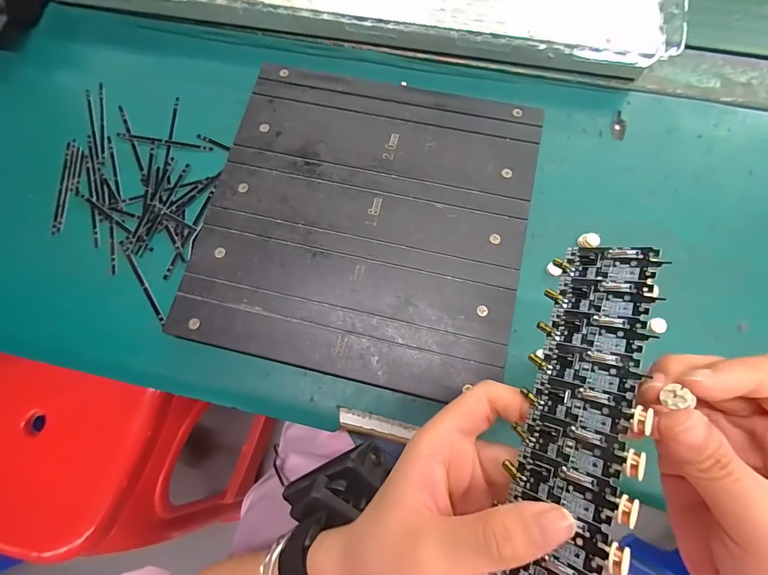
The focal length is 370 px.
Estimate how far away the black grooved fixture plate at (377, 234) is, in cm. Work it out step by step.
Endpoints: (204, 217), (520, 271)
Physical size ≈ 23.4 cm
Size in pixels = √((520 − 204)² + (271 − 217)²) = 321 px
Depth = focal length × physical size / size in pixels = 370 × 23.4 / 321 = 27.0 cm
